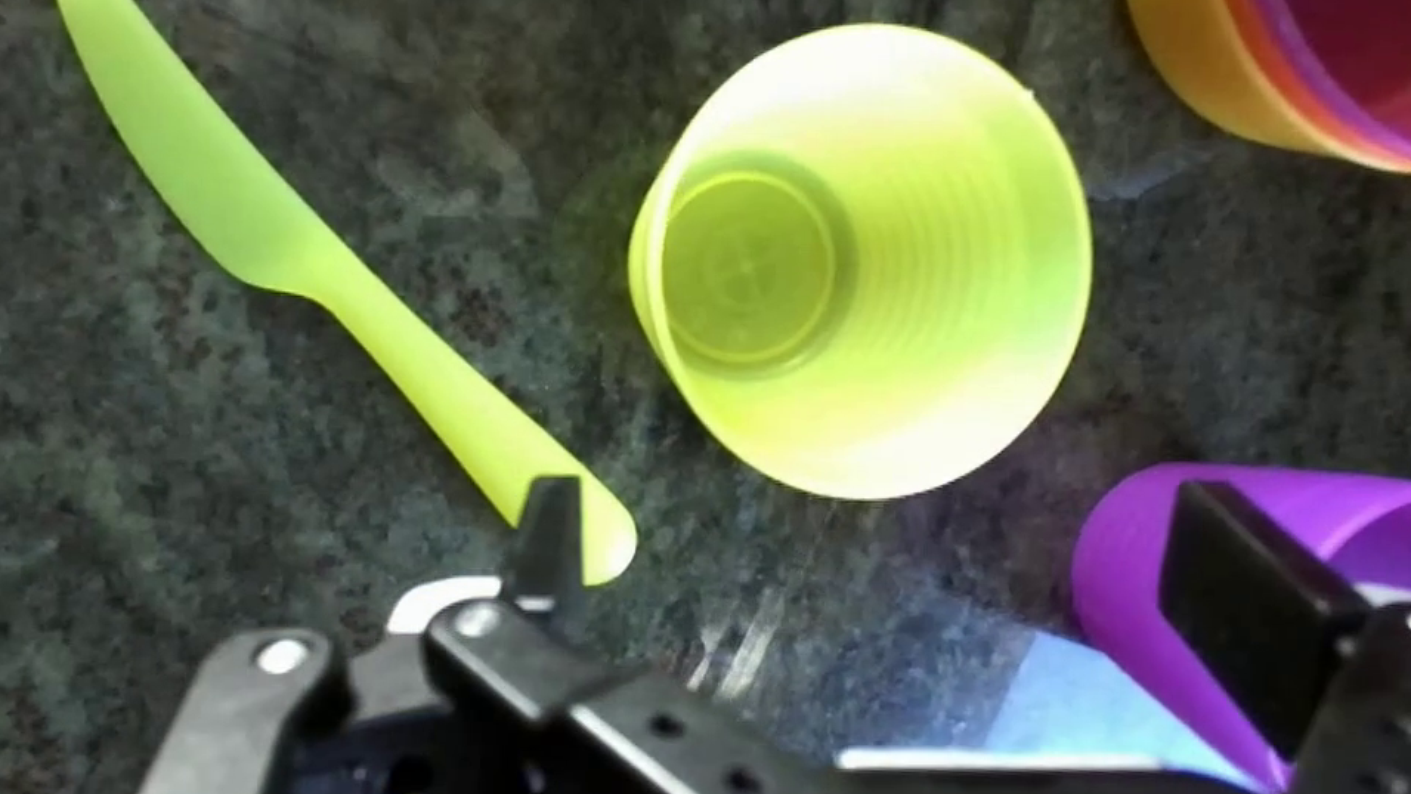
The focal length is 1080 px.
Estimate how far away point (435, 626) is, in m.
0.114
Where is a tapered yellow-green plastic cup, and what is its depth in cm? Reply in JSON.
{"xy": [859, 259], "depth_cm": 24.8}
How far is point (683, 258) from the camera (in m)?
0.250
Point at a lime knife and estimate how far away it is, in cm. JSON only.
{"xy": [248, 219], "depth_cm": 23.2}
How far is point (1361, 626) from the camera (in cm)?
12.0
